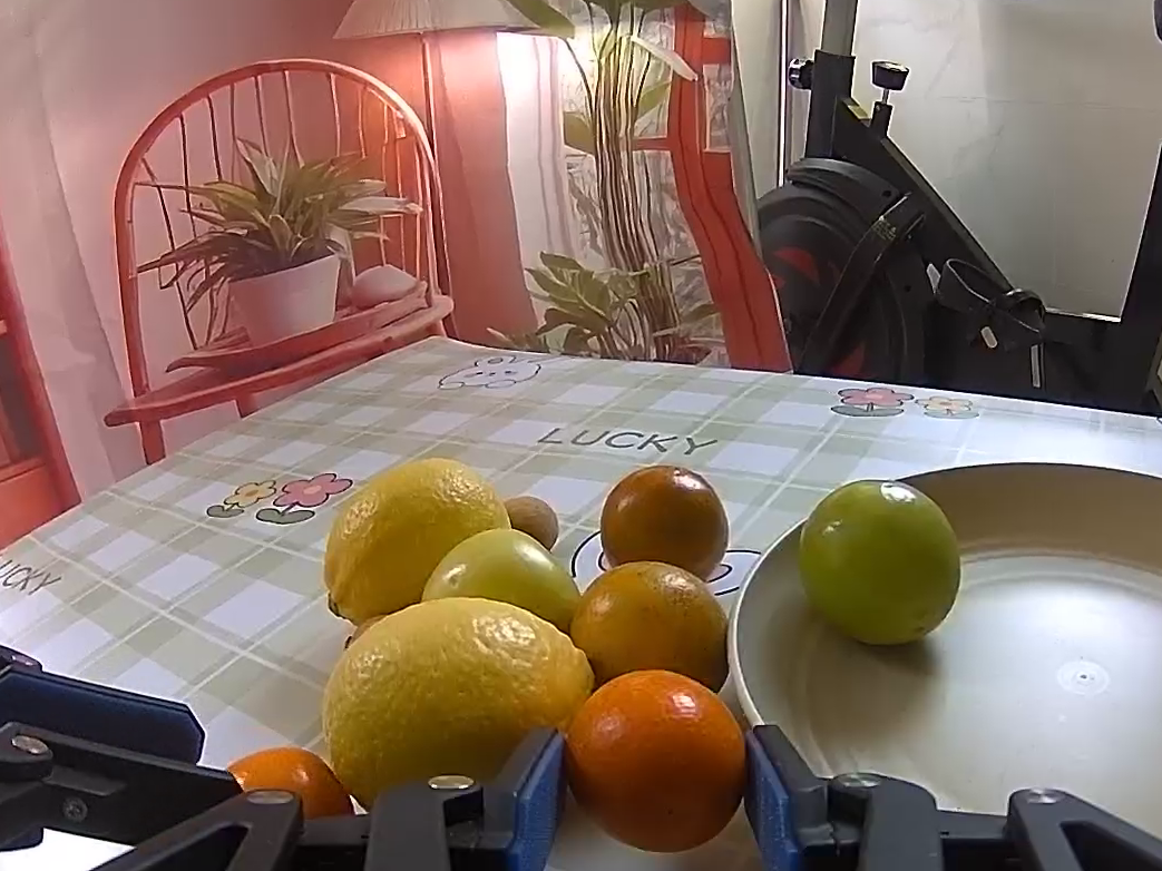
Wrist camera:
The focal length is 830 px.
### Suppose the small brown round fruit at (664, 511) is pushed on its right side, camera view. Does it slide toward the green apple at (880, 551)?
no

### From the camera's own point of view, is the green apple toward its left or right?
right

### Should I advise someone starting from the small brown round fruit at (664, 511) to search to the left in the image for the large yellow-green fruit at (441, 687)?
yes

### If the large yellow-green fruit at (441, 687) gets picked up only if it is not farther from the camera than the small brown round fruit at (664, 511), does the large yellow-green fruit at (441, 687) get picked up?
yes

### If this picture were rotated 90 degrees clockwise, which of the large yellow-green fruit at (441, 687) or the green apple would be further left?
the large yellow-green fruit

